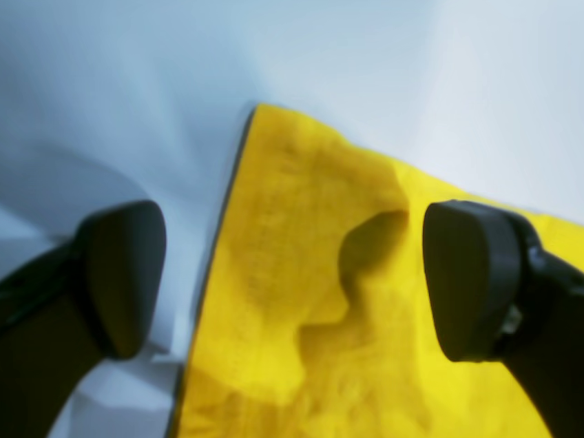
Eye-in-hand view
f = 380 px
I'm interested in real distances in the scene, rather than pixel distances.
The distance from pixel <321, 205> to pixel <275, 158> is 22 millimetres.
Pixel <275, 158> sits 125 millimetres from the camera.
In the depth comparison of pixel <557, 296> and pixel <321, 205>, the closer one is pixel <557, 296>.
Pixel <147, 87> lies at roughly 125 millimetres from the camera.
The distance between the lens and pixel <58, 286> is 67 millimetres.
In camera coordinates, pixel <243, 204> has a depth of 122 millimetres.
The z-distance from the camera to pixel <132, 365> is 113 millimetres.
